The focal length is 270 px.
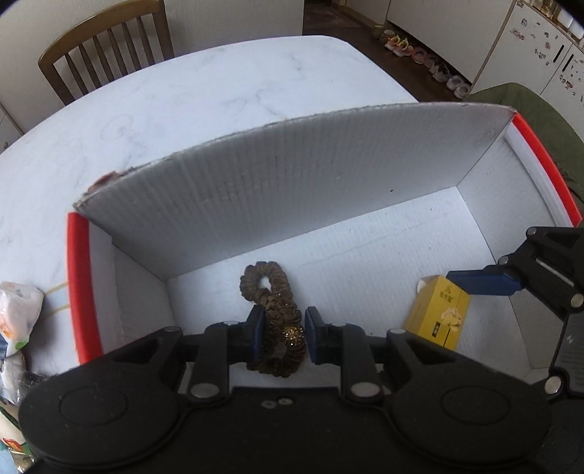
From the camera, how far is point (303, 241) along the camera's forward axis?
0.198 m

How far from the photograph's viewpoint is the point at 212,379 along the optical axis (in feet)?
0.210

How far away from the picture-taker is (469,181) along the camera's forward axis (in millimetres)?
203

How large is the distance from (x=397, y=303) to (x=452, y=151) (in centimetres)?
11.9

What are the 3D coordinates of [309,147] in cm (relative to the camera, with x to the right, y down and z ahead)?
(1.0, -4.6, 11.9)

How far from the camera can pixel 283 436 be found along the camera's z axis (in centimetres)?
4.5

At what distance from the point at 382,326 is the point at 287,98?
9.41 inches

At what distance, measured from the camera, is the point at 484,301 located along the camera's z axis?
18.3 cm

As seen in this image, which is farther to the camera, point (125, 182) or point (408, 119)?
point (408, 119)

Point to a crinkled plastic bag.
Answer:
(18, 314)

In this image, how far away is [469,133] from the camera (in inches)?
5.63

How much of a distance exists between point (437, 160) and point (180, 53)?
106.5cm

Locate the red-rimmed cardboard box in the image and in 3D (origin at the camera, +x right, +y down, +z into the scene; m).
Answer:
[77,284], at (-0.077, 0.013, 0.078)

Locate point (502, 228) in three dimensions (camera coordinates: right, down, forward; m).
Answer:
(0.185, -0.017, 0.179)

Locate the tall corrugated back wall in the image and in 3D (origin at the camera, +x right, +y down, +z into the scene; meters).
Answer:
[292, 182], at (0.003, -0.034, 0.139)

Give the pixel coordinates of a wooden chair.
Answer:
[83,37]

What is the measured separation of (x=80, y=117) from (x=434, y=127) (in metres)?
0.403

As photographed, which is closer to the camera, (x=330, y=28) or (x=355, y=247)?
(x=355, y=247)

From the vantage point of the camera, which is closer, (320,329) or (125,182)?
(125,182)

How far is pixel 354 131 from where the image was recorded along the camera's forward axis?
0.388 feet

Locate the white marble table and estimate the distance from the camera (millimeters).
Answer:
[204, 91], 264 millimeters

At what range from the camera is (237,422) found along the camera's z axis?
4.8 cm

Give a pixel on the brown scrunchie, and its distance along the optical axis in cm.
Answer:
[272, 314], 15.3 cm
